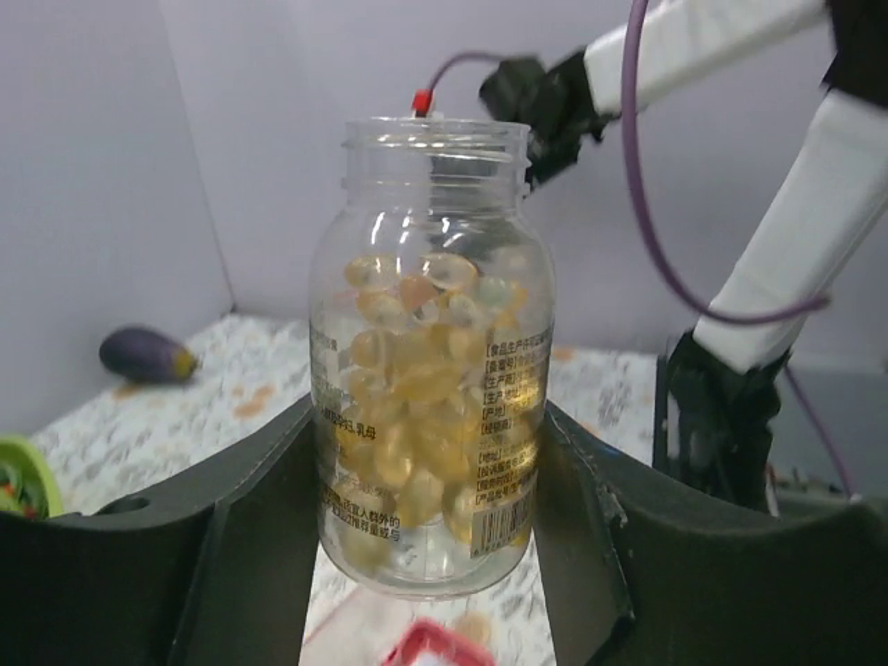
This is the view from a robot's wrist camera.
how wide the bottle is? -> around 4.7 cm
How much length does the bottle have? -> around 9.0 cm
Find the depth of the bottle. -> around 9.5 cm
